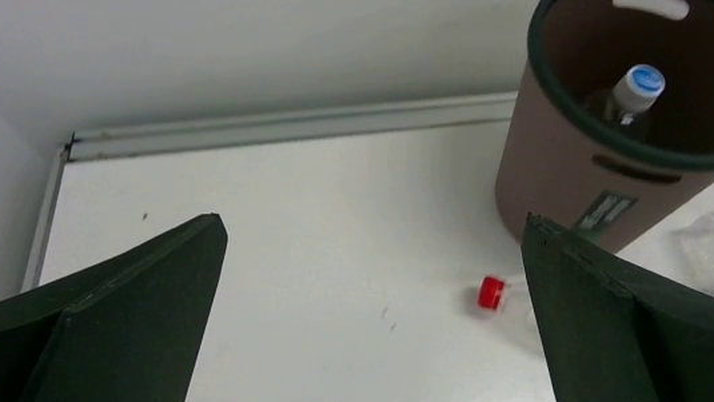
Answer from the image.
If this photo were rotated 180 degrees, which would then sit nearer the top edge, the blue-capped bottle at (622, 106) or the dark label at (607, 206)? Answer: the dark label
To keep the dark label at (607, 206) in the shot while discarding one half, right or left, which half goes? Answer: left
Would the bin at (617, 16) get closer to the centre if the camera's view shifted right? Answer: yes
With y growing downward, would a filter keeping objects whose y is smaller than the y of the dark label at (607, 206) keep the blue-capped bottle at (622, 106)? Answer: yes
